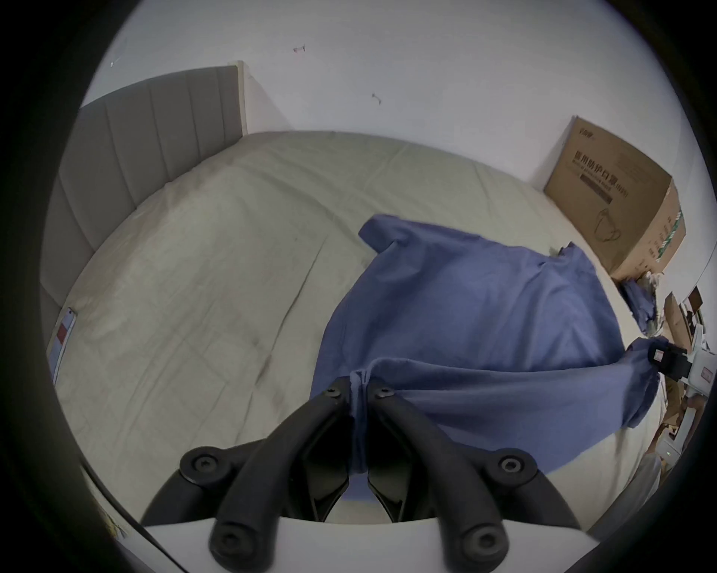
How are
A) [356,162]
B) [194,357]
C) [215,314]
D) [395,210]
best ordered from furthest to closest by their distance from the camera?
[356,162], [395,210], [215,314], [194,357]

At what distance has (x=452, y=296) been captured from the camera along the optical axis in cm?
22.0

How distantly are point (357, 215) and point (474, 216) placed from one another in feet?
0.788

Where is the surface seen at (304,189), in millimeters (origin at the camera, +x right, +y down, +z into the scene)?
(-98, -177, 349)

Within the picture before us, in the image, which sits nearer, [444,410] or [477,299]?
[444,410]

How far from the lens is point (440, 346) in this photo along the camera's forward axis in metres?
0.187

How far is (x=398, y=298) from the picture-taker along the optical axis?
207mm

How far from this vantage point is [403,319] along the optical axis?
0.199m

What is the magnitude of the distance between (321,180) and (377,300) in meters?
0.302

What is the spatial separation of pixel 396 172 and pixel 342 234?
0.284 metres

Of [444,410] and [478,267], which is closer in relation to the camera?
[444,410]

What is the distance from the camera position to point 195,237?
25.3 cm

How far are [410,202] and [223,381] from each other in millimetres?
380

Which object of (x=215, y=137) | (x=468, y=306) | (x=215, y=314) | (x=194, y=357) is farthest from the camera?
(x=215, y=137)

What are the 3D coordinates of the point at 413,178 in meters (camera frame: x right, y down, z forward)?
(0.126, -0.253, 0.441)

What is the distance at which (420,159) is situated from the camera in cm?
56.7

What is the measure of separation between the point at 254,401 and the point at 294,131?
96.6 cm

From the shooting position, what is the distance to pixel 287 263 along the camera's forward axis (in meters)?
0.236

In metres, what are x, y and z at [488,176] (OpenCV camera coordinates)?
(0.467, -0.402, 0.604)

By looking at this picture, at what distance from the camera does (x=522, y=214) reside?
436 millimetres

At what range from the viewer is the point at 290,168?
16.39 inches

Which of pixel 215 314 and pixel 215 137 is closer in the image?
pixel 215 314

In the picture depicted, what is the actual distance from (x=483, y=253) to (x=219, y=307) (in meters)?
0.342
